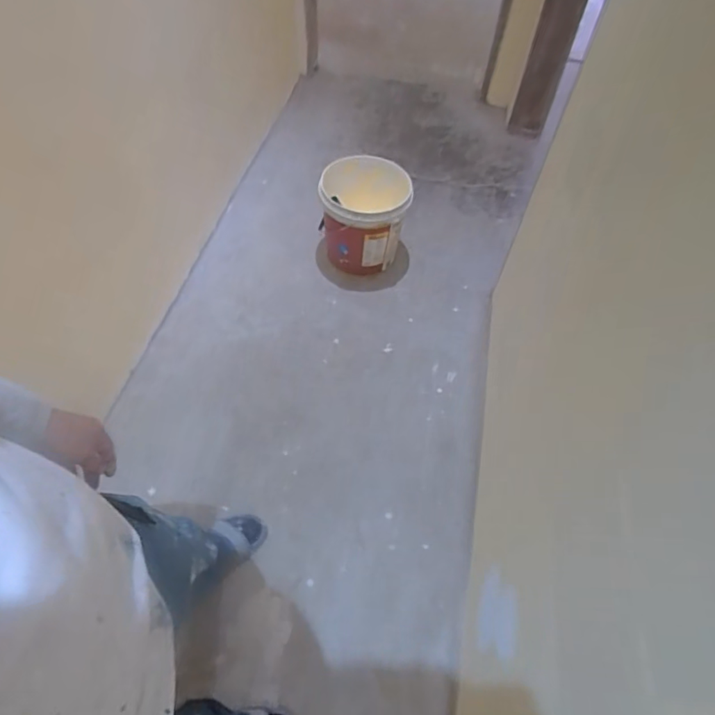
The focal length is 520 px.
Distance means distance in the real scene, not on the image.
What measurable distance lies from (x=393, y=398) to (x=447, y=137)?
1148mm

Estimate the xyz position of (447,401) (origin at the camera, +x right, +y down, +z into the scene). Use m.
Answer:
(0.260, 0.129, 1.504)

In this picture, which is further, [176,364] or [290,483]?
[176,364]

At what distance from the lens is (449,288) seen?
172.5 centimetres

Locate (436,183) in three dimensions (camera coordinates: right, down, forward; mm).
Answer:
(296, -657, 1960)

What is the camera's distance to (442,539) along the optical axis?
4.261 feet

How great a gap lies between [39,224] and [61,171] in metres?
0.170

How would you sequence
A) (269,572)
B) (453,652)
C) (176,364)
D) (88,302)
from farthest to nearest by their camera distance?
1. (176,364)
2. (88,302)
3. (269,572)
4. (453,652)

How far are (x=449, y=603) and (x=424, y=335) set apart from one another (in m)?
0.764

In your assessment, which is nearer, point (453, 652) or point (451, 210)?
point (453, 652)

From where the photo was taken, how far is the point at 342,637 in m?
1.175

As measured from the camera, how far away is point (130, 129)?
1.117 m

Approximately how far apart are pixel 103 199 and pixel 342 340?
29.47 inches

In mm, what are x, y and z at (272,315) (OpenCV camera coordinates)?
(-275, -134, 1675)

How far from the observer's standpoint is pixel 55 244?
132.4 cm

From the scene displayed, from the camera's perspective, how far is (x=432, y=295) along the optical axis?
1.706 metres

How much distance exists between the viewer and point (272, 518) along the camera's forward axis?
1.340 metres

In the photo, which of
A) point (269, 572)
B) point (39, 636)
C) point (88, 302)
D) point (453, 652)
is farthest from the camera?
point (88, 302)

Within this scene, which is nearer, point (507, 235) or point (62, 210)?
point (62, 210)

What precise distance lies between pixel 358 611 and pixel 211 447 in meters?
0.580

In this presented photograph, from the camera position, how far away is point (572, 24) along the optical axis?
166.6cm

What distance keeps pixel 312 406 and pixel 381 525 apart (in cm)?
39.2

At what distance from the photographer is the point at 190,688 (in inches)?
42.85
